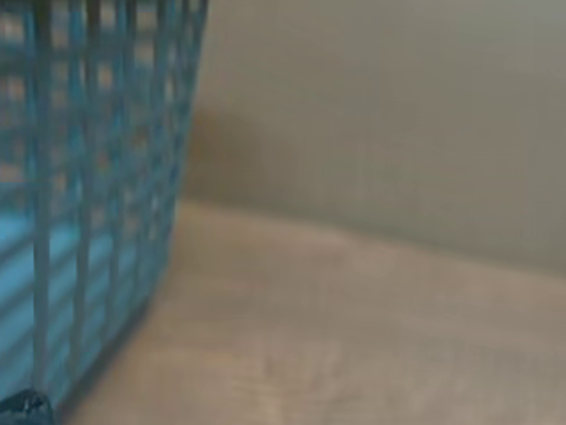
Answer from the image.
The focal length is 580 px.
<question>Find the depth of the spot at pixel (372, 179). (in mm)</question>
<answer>622</answer>
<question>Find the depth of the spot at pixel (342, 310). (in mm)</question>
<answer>495</answer>
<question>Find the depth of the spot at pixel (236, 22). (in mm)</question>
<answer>599</answer>
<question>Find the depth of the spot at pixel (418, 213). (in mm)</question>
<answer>622</answer>
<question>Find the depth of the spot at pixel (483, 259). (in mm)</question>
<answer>615</answer>
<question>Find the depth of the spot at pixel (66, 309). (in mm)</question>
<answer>286</answer>
